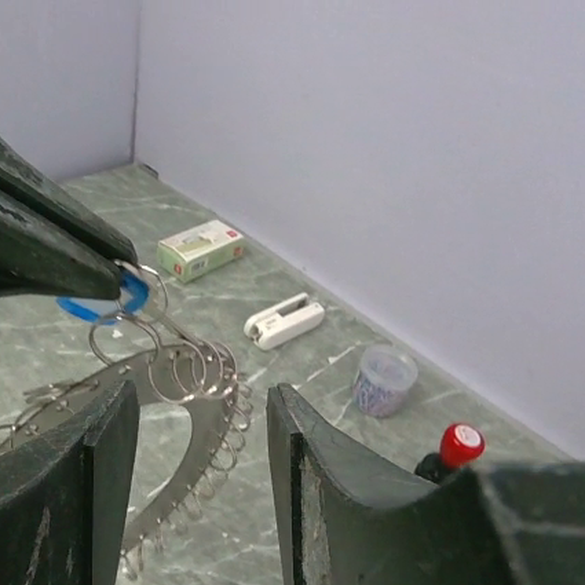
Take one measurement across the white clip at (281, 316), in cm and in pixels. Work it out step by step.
True size: about 4.3 cm
Edges: (276, 305), (292, 337)
Size in pixels = sqrt((292 - 276)^2 + (337 - 305)^2) = 36 px
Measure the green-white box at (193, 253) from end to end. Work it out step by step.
True size: about 11.9 cm
Edges: (161, 266), (241, 235)
Size in pixels = sqrt((241 - 161)^2 + (266 - 235)^2) = 86 px
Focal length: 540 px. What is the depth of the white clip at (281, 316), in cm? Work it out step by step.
Distance = focal length * true size / size in pixels = 540 * 4.3 / 36 = 64.5 cm
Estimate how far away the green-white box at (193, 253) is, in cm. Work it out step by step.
Distance = focal length * true size / size in pixels = 540 * 11.9 / 86 = 74.7 cm
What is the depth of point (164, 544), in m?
0.444
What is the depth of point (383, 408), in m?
0.576
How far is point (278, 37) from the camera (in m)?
0.659
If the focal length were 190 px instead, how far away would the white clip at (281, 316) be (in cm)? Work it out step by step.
Distance = focal length * true size / size in pixels = 190 * 4.3 / 36 = 22.7 cm
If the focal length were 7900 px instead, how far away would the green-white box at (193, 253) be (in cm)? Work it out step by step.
Distance = focal length * true size / size in pixels = 7900 * 11.9 / 86 = 1093.1 cm
